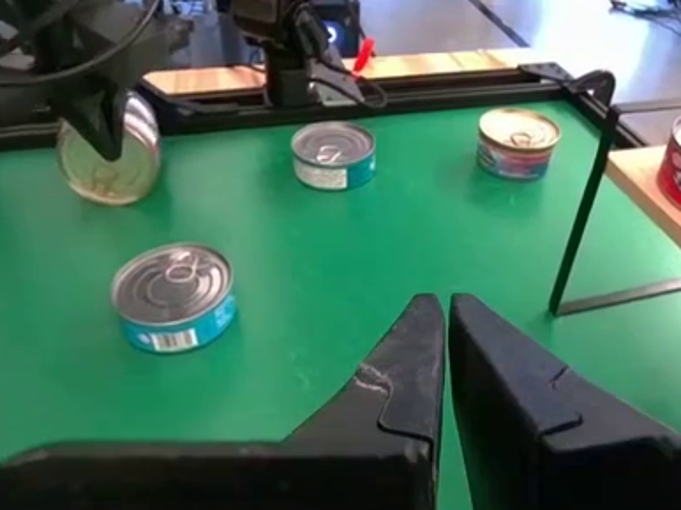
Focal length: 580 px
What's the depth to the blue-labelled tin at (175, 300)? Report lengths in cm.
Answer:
About 40.5 cm.
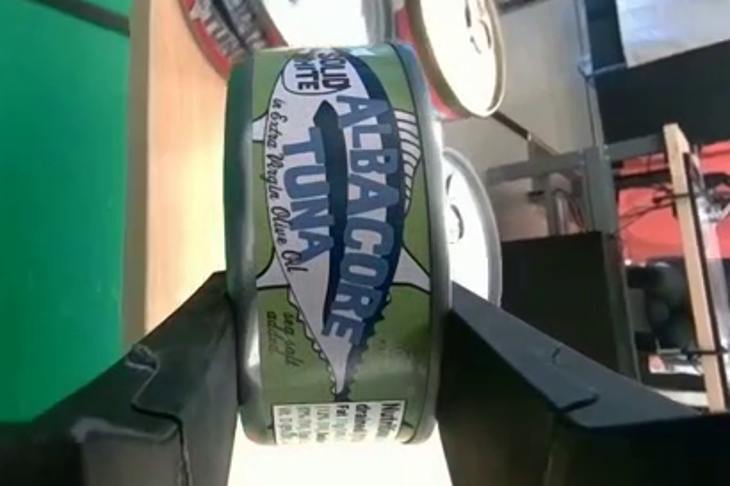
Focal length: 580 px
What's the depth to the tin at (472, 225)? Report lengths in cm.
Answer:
About 26.4 cm.
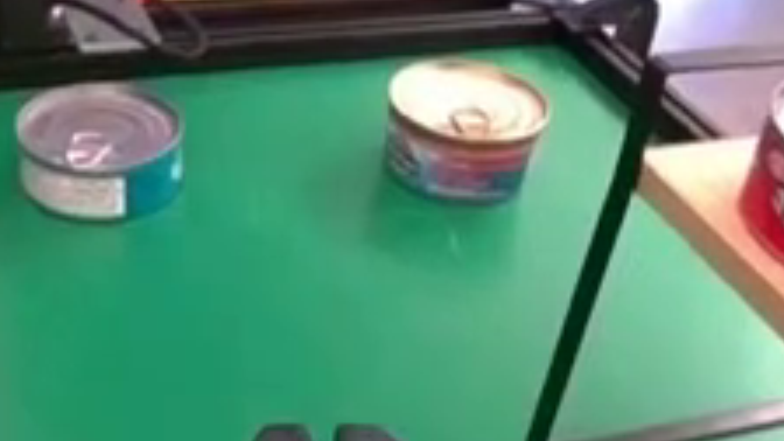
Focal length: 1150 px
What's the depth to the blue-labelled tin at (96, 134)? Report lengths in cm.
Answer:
About 58.5 cm.
